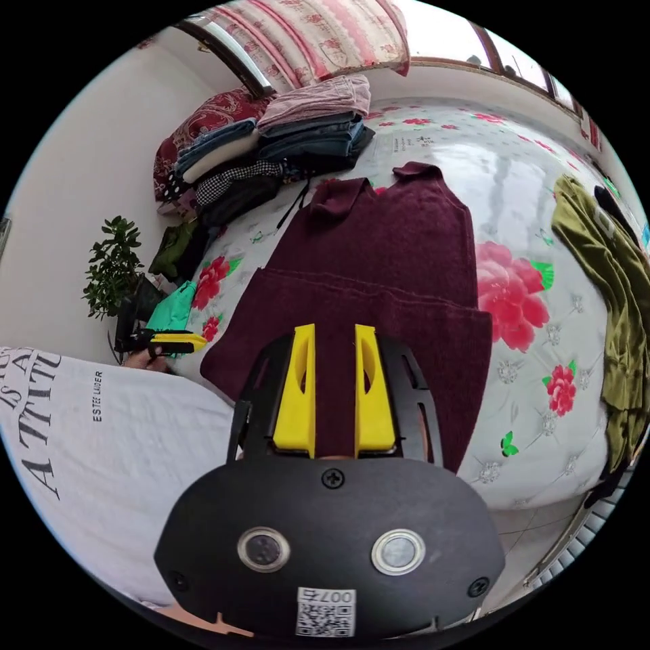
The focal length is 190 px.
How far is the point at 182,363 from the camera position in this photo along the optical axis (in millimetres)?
699

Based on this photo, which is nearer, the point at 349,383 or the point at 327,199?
the point at 349,383

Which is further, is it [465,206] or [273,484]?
[465,206]

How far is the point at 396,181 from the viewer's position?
57.6 cm

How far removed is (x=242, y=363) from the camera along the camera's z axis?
50.5 centimetres

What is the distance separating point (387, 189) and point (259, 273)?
0.564m

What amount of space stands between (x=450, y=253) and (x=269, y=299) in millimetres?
529

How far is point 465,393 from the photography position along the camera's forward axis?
0.961ft

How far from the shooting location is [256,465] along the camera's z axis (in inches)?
1.88

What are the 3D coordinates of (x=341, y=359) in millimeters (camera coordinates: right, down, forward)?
(35, 62, 418)

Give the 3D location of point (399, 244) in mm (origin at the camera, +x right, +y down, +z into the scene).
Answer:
(203, -239, 466)

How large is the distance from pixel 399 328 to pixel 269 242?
0.626 metres

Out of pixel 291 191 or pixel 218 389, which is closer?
pixel 218 389

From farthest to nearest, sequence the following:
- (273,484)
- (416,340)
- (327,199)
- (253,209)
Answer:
(253,209)
(327,199)
(416,340)
(273,484)

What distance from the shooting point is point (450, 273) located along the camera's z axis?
386 millimetres

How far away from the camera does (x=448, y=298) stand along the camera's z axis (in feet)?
1.206

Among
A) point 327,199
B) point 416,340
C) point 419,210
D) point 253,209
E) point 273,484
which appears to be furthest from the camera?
point 253,209

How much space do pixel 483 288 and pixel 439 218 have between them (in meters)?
0.254

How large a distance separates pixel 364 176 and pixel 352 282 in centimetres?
58.8

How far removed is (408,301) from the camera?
0.396 m

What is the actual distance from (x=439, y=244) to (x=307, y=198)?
620 mm

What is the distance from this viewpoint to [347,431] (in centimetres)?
35.0

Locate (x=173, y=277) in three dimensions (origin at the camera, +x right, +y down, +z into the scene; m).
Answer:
(-0.854, -0.307, 0.845)
